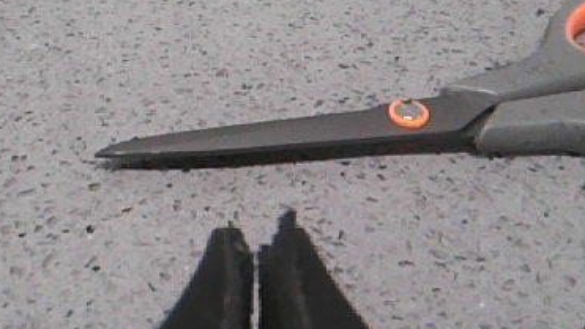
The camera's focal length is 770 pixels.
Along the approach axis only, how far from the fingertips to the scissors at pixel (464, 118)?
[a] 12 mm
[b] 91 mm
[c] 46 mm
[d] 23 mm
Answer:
b
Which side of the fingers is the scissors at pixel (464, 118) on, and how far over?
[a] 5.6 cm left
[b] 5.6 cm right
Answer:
b
